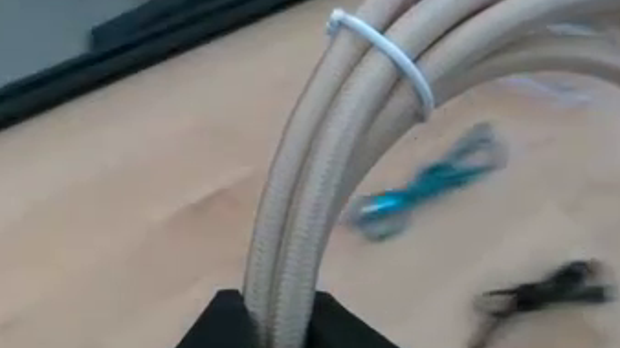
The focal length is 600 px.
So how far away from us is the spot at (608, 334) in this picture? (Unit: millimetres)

It's 436 millimetres away.

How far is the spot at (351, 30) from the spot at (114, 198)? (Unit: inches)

12.4 inches or so.

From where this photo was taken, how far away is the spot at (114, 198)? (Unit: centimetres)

Close to 37.5 centimetres.

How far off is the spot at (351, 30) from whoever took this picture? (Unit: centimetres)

About 9.3 centimetres.

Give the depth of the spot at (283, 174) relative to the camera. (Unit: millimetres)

It's roughly 91 millimetres from the lens.

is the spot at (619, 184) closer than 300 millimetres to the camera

No

